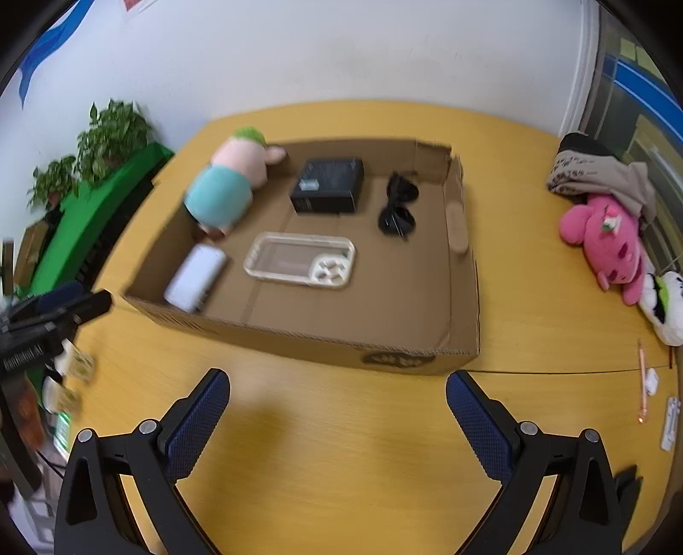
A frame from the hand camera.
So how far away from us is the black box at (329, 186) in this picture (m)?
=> 0.370
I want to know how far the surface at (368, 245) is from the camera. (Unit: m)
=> 0.361
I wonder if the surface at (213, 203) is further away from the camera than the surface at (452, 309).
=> yes
